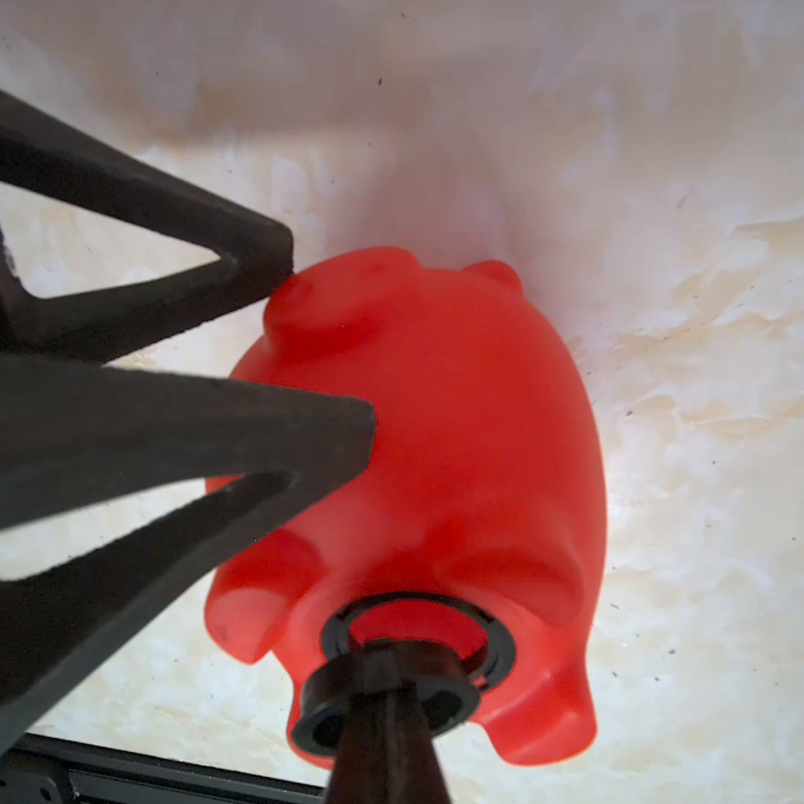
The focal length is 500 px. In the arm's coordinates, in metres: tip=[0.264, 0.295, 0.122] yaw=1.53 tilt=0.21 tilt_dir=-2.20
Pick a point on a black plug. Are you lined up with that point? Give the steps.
Black plug: at (324, 701)
Spot straight below the gripper: (440, 456)
Gap right in the image ~ -0.010 m
Gap up in the image ~ 0.010 m (measured parallel to the ground, though from here the point appears below the landing spot)
Image right, in the arm's axes = (cos(yaw), sin(yaw)) = (cos(1.53), sin(1.53)) = (0.041, 0.999)
Image up, in the arm's axes = (-sin(yaw), cos(yaw)) = (-0.999, 0.041)
Move = gap right * image right + gap up * image up = -0.010 * (0.041, 0.999) + 0.010 * (-0.999, 0.041) = (-0.010, -0.010) m
Target = tip + move = (0.264, 0.295) + (-0.010, -0.010) = (0.254, 0.285) m
Distance to move = sqrt((-0.010)**2 + (-0.010)**2) = 0.014 m
Lined up (within 0.02 m)? 0.014 < 0.02, so yes
